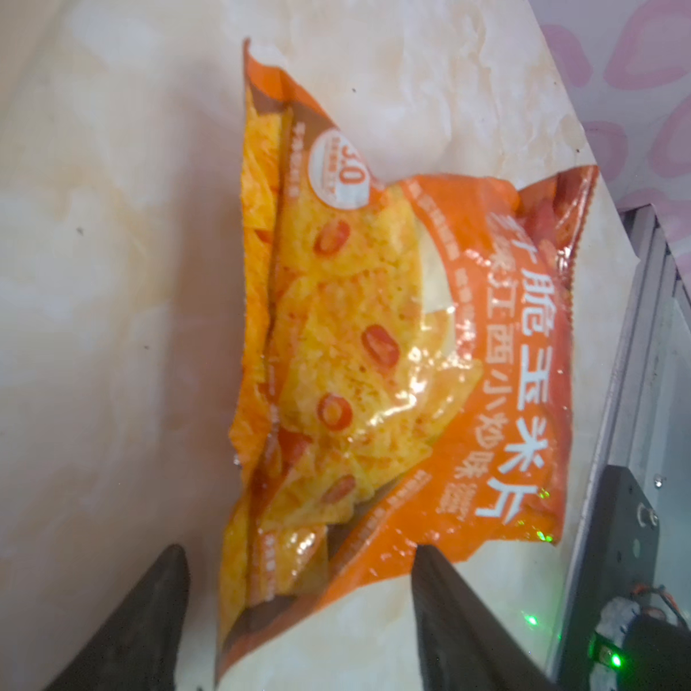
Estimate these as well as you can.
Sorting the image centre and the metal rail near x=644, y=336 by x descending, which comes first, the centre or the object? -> The object.
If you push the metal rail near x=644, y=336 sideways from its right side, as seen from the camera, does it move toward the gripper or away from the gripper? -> Toward the gripper.
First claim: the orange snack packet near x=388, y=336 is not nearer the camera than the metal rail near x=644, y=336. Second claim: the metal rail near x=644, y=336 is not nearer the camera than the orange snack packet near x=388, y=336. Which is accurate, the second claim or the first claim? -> The second claim.
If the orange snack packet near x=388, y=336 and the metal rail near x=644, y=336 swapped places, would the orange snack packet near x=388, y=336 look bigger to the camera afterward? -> No.
